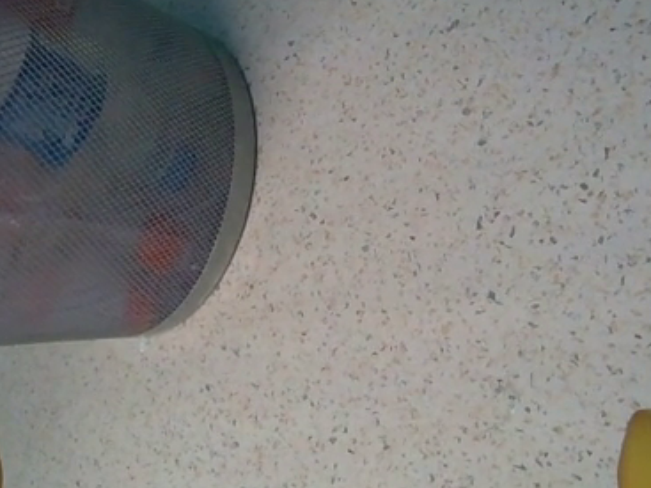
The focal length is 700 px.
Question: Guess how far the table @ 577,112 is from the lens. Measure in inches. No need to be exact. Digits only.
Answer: 11

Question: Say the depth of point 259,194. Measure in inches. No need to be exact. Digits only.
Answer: 16

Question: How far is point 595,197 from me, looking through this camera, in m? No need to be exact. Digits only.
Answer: 0.27

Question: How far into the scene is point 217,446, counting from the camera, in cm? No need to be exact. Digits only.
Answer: 40

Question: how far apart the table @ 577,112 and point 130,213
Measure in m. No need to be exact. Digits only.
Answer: 0.22

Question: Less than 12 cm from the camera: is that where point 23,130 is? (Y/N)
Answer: N

